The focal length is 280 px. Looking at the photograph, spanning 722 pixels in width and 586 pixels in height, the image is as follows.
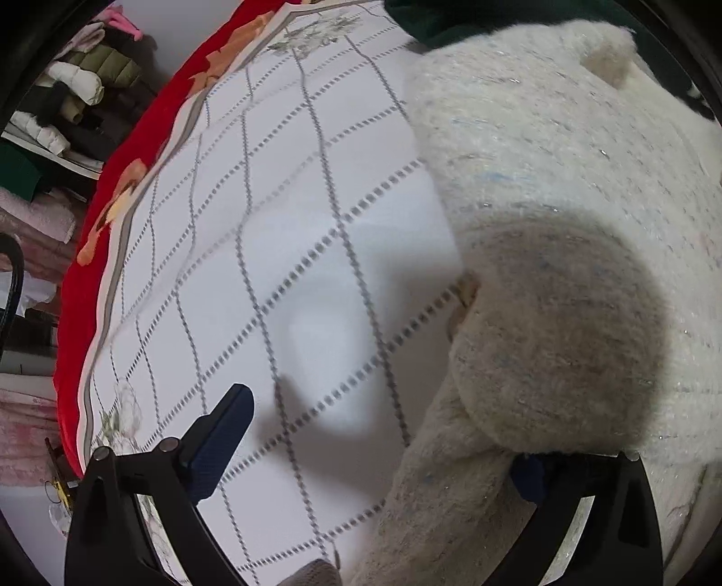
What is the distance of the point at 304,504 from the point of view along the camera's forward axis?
0.109m

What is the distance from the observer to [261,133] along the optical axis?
17.3cm

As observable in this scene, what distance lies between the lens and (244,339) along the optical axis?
13.6 centimetres

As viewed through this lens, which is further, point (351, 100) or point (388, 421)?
point (351, 100)

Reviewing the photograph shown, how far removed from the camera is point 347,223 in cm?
13.3

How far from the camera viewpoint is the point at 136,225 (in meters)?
0.206

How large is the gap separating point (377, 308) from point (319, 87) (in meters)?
0.191

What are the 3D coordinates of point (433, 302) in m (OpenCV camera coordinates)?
(0.030, -0.001, 0.113)

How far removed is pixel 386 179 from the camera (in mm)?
132

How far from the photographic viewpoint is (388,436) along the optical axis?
10.7 cm

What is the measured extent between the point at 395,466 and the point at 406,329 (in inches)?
2.40

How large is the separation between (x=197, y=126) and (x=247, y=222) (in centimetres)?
19.7

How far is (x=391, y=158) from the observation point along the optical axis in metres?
0.134

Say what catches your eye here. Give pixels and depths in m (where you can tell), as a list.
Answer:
- fuzzy white sweater (555, 252)
- quilted white bedspread (289, 235): 0.142 m

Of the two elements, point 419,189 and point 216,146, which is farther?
point 216,146

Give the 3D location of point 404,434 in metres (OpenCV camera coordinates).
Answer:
(0.017, 0.055, 0.105)

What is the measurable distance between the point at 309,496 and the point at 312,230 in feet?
0.454
